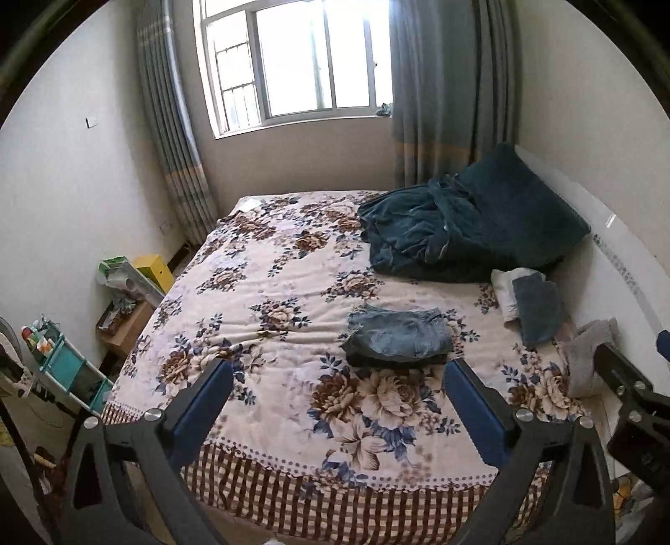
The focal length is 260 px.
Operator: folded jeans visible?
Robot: Yes.
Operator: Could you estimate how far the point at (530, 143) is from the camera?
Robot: 83.8 cm.
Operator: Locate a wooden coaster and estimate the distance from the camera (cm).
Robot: Can't see any wooden coaster.
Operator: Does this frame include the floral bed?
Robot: Yes.
